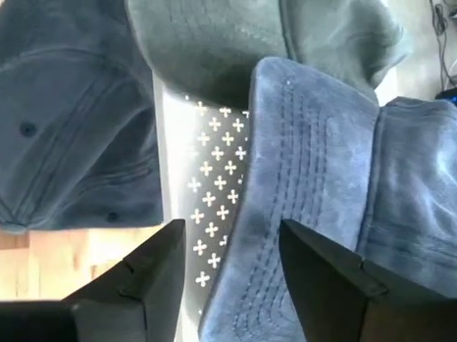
> To center the blue hat seen at [363, 171] on the gripper's axis, what sideways and vertical motion is required, in cm?
5.8 cm to the right / 0.9 cm up
> Moving forward 5 cm along where it's aimed, does the hand stay short of the blue hat seen at [363, 171]? Yes or no?
no
